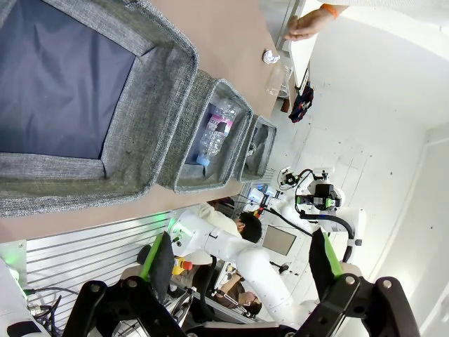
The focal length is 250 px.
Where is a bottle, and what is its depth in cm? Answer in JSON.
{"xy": [220, 122], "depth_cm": 58.0}
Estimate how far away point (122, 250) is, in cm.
73.0
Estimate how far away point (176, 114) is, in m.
0.341
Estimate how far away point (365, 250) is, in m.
3.263
